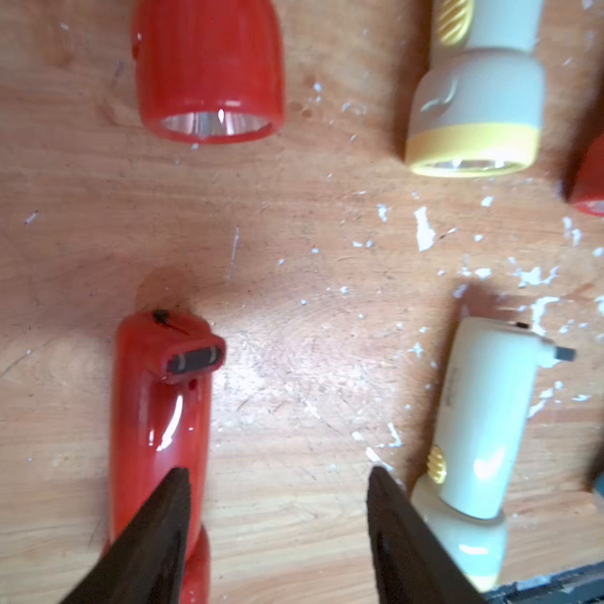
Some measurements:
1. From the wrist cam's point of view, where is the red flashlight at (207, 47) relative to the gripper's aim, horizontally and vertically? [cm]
1.9 centimetres to the left and 10.2 centimetres up, then it's aligned.
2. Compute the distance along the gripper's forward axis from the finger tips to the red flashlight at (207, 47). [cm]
Something like 4.9 centimetres.
